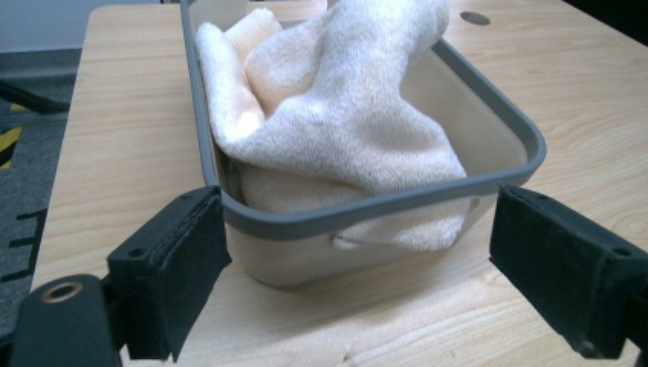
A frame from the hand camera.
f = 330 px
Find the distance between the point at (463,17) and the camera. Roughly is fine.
53 centimeters.
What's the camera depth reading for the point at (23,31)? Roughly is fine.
117 centimeters.
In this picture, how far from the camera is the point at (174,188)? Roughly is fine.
25 centimeters.
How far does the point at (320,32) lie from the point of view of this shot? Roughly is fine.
21 centimeters.
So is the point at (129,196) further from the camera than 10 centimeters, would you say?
Yep.
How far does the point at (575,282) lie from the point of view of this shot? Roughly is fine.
7 centimeters.
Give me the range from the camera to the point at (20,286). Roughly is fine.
77 centimeters.
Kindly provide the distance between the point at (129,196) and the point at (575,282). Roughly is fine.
27 centimeters.
